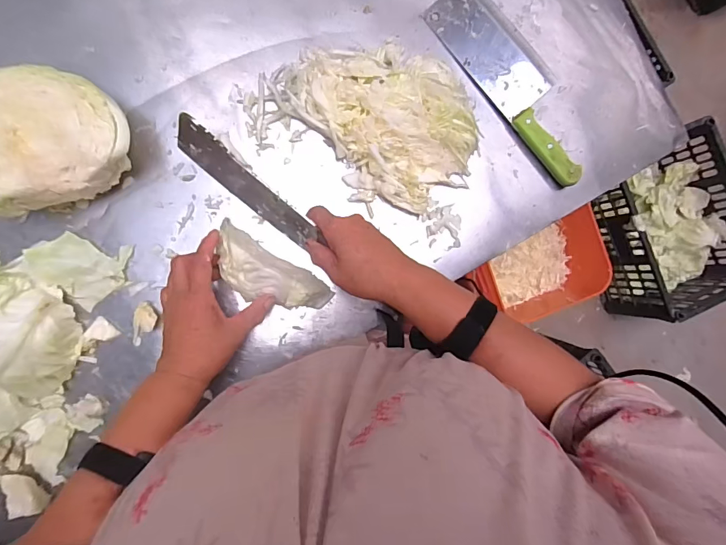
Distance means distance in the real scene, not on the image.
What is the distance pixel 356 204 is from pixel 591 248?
2.536 ft

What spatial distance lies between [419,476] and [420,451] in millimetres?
14

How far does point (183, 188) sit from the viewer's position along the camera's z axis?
50.3 cm

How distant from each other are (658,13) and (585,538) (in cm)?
187.6

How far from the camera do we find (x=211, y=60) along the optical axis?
500mm

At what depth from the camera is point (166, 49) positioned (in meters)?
0.498

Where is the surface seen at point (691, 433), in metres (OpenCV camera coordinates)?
(0.205, 0.100, 0.263)

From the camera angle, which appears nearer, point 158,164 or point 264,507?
point 264,507

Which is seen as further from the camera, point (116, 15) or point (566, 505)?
point (116, 15)

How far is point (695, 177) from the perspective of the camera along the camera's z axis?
3.915ft

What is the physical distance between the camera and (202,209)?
19.89 inches

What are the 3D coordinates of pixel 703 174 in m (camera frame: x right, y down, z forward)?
(0.979, -0.282, 1.175)

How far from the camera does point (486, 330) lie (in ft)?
1.200

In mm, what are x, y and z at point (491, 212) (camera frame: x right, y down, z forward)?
(165, -77, 535)

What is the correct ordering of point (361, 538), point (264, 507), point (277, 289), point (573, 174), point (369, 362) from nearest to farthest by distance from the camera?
point (361, 538) → point (264, 507) → point (369, 362) → point (277, 289) → point (573, 174)

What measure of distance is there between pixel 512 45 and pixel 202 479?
562mm

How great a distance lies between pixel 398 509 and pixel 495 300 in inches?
33.30

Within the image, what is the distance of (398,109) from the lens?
18.63 inches

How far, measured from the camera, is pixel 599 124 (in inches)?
21.60

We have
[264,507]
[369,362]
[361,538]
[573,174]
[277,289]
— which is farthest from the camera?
[573,174]

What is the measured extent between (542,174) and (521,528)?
1.502 ft

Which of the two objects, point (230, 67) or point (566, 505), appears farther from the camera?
point (230, 67)

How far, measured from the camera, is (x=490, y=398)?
276 mm
